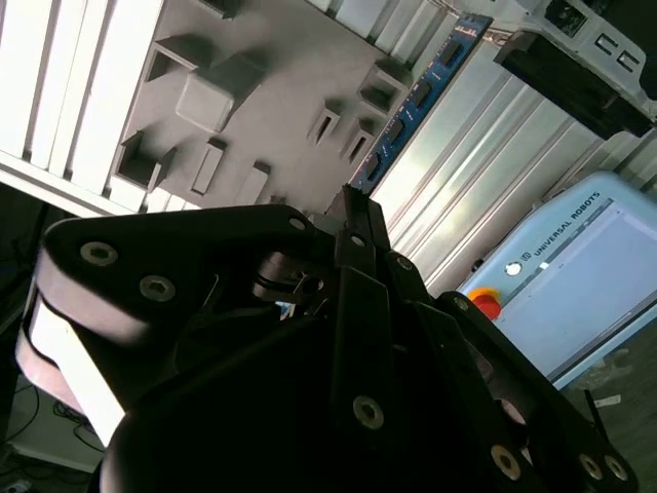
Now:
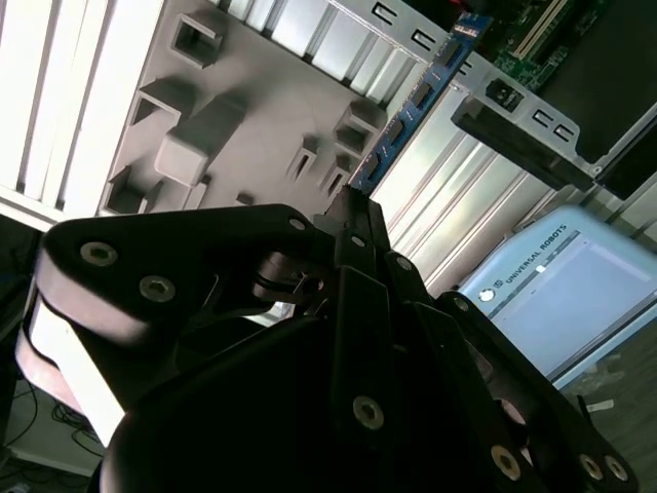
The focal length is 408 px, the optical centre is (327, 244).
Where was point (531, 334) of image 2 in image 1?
[556, 312]
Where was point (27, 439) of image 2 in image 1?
[28, 434]
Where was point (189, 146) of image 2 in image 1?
[214, 86]
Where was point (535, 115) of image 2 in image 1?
[598, 40]
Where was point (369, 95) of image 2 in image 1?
[394, 53]
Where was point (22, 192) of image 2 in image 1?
[28, 161]
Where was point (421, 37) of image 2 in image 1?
out of view
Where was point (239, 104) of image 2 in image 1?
[258, 63]
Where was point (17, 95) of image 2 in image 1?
[24, 53]
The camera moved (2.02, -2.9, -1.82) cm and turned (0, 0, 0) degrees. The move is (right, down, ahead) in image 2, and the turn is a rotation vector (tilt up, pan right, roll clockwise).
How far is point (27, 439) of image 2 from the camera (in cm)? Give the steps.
Match in image 1: (28, 434)
Lens distortion: small
Corrected for the turn = (28, 434) rotated by (0, 0, 0) degrees = (28, 434)
Parallax in y = 434 - 439 = -5 px, too small to triangulate
Depth by eye: about 180.4 cm
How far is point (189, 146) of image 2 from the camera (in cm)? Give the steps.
Match in image 1: (214, 86)
Lens distortion: small
Corrected for the turn = (214, 86) rotated by (0, 0, 0) degrees = (214, 86)
Parallax in y = 86 - 146 = -60 px
Pixels from centre = 86 - 244 = -158 px
Depth = (focal length * move down - pixels from centre * move ahead) / parallax = (408 * (-2.9) - (-158) * (-1.82)) / (-60) = (-1183.2 - 287.56) / (-60) = -1470.76 / (-60) = 24.5 cm
